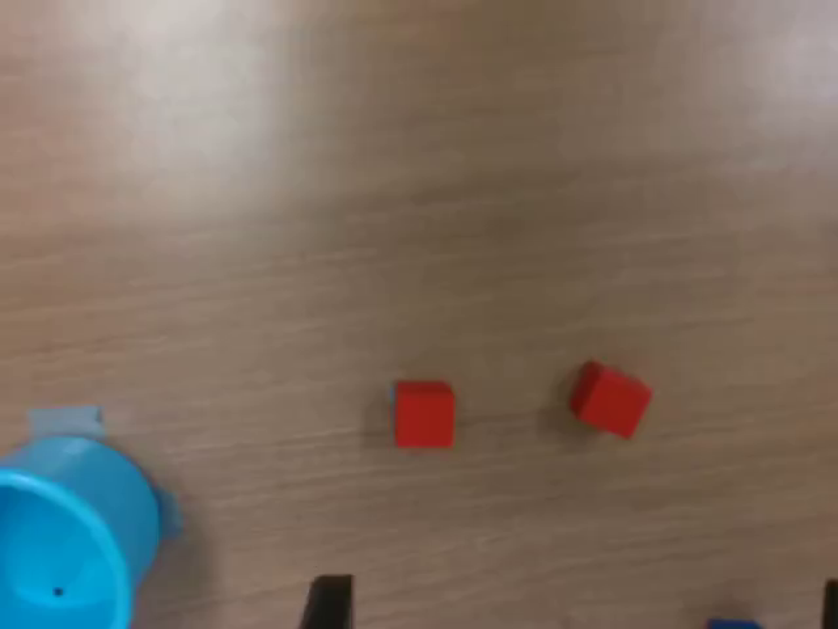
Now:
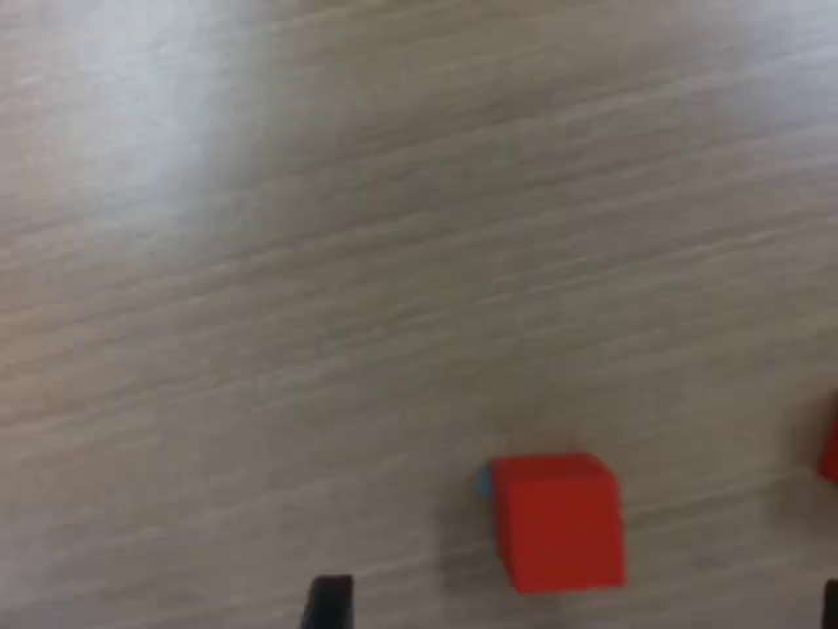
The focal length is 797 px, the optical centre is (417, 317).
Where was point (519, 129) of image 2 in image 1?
[428, 207]
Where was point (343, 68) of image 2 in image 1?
[337, 164]
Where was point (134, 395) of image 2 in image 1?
[206, 327]
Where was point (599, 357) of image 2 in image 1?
[458, 333]
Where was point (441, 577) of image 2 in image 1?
[362, 440]
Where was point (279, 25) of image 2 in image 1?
[304, 137]
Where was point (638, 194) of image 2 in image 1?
[488, 249]
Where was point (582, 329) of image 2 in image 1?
[451, 317]
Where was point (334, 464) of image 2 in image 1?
[310, 375]
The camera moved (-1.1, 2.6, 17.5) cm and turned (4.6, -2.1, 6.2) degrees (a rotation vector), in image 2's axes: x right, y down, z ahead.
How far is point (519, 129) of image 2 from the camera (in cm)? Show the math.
Same point in image 1: (428, 207)
Lens distortion: small
With the camera's turn undone = (428, 207) rotated by (-4.6, 2.1, -6.2) degrees = (449, 269)
Parallax in y = 269 - 129 = 140 px
Pixels from centre = 269 - 317 = -48 px
Depth = (focal length * move down - pixels from centre * move ahead) / parallax = (797 * 2.6 - (-48) * 17.5) / 140 = (2072.2 - (-840)) / 140 = 2912.2 / 140 = 20.8 cm
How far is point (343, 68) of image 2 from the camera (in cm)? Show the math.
Same point in image 1: (337, 164)
Lens distortion: small
With the camera's turn undone = (337, 164) rotated by (-4.6, 2.1, -6.2) degrees = (355, 238)
Parallax in y = 238 - 68 = 170 px
Pixels from centre = 238 - 317 = -79 px
Depth = (focal length * move down - pixels from centre * move ahead) / parallax = (797 * 2.6 - (-79) * 17.5) / 170 = (2072.2 - (-1382.5)) / 170 = 3454.7 / 170 = 20.3 cm
